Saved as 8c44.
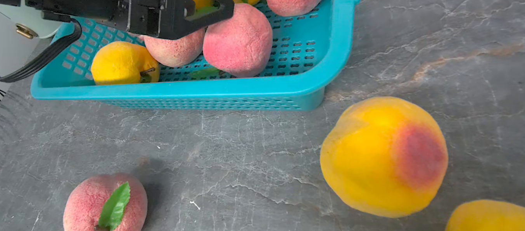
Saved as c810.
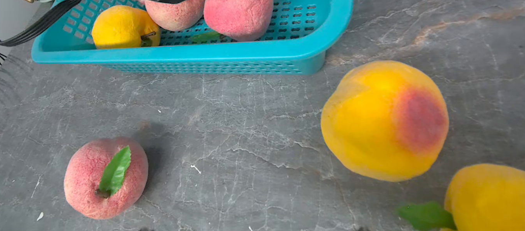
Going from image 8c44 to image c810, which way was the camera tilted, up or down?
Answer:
down
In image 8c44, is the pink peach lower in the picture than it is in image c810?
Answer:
yes
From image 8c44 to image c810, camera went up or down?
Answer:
down
